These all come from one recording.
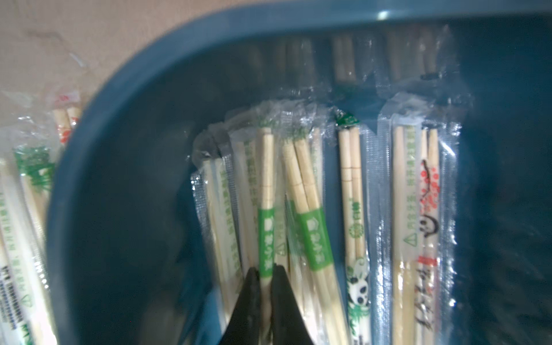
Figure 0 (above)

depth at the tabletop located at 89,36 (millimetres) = 92
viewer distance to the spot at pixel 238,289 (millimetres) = 95
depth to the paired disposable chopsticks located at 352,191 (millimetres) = 93
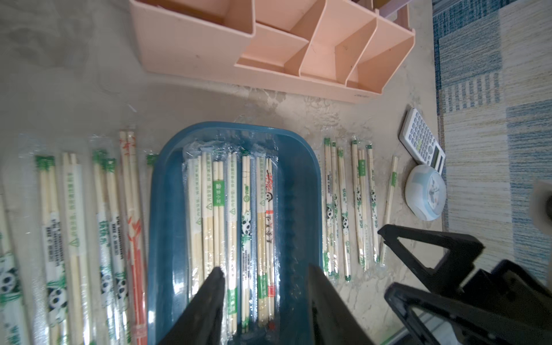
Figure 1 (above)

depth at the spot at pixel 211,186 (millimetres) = 212
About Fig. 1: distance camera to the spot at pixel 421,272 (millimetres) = 200
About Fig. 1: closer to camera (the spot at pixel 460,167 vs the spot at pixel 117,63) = spot at pixel 117,63
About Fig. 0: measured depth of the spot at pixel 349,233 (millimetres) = 95
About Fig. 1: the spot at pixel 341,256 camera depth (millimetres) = 302
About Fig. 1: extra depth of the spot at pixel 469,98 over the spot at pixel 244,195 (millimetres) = 251
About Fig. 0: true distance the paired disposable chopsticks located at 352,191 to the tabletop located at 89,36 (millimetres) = 144
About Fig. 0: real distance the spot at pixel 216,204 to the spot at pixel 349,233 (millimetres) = 66
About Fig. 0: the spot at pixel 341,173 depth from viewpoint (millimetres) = 94
